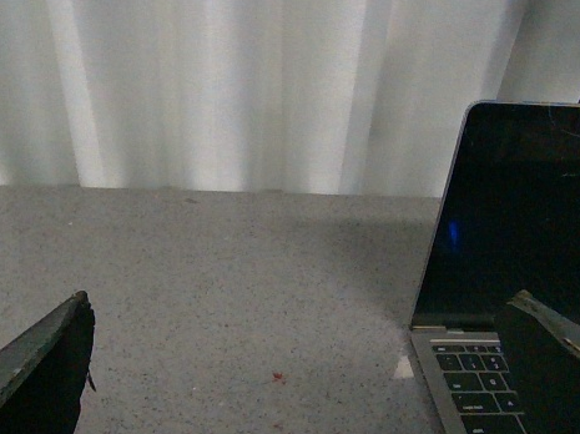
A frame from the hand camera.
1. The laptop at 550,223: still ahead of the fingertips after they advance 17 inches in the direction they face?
No
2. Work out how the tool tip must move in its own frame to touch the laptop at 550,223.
It's 22.1 centimeters to the right, 13.2 centimeters down and 24.3 centimeters forward.
